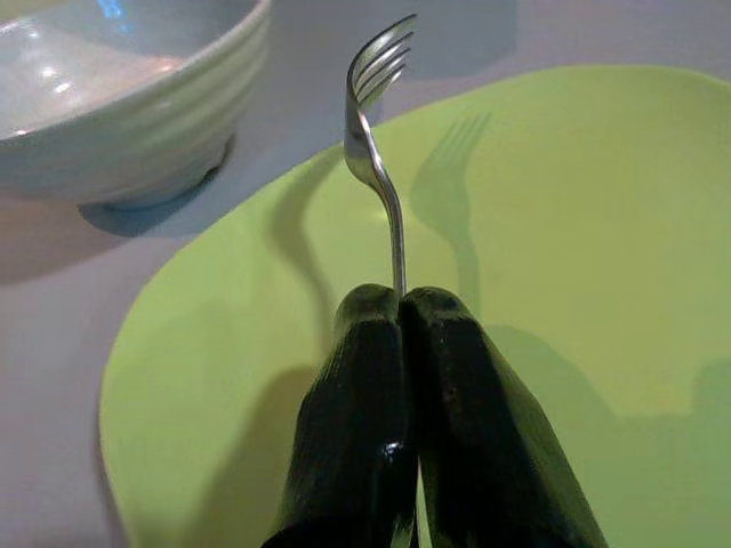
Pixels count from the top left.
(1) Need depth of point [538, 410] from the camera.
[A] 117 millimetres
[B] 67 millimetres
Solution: B
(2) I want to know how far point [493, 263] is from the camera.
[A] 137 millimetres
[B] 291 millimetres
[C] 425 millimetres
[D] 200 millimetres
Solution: A
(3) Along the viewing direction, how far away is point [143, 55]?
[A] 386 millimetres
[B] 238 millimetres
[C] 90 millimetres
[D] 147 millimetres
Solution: B
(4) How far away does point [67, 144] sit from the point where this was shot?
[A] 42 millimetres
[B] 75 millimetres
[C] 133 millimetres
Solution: C
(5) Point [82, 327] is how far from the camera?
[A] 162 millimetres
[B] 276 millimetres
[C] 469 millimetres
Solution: A
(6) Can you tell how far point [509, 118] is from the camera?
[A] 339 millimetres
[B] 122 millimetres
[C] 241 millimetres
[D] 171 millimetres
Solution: D
